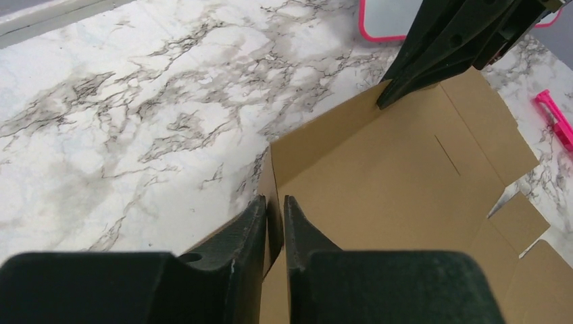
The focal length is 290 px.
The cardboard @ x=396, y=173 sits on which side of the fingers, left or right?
right
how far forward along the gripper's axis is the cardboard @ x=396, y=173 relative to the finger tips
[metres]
around 0.101 metres
